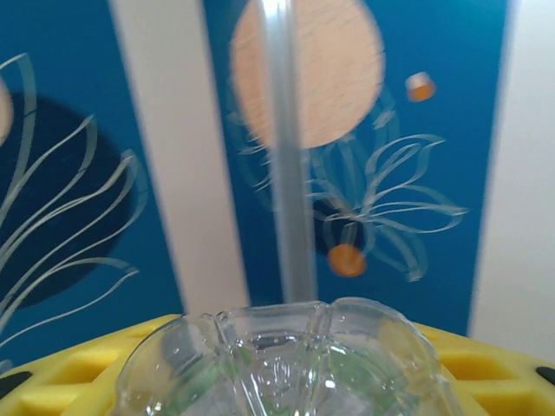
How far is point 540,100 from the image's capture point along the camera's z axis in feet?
1.161

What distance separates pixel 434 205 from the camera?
451 mm

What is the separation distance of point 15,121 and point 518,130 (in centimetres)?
47.3

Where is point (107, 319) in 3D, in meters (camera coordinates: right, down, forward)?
(-0.160, 0.105, 0.319)

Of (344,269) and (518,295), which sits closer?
(518,295)

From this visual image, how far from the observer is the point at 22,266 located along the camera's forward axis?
255 millimetres

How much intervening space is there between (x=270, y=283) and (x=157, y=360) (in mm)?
496

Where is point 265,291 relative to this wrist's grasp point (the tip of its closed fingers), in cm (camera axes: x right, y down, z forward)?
(-2.1, 10.0, 45.2)

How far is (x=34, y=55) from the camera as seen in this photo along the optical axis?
0.811 feet

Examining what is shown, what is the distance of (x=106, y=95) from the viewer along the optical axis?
0.295 m

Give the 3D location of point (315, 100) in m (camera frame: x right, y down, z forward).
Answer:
(0.053, -0.154, 0.489)

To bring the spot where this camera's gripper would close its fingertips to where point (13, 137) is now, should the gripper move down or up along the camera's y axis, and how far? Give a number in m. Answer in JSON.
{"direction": "up", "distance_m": 0.085}

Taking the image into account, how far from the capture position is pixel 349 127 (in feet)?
1.567

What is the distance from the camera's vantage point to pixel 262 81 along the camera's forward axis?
47.2cm

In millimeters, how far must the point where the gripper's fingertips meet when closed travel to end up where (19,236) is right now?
251

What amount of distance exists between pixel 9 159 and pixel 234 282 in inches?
11.91

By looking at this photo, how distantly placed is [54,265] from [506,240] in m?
0.487

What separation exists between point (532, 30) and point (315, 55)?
242 millimetres

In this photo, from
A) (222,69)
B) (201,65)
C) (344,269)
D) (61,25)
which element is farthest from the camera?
(344,269)

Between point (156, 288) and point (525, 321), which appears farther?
point (525, 321)

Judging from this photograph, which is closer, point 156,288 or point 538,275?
point 156,288

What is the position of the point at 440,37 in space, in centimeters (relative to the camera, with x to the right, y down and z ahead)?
(18.4, -19.2, 38.2)

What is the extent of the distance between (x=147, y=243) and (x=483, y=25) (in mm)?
420

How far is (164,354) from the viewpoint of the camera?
0.071 meters

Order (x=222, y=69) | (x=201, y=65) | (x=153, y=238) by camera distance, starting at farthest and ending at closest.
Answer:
(x=222, y=69)
(x=201, y=65)
(x=153, y=238)

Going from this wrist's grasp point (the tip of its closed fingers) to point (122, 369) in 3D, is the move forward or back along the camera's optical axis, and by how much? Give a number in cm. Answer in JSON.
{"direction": "back", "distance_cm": 2.3}

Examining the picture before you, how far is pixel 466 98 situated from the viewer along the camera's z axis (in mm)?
389
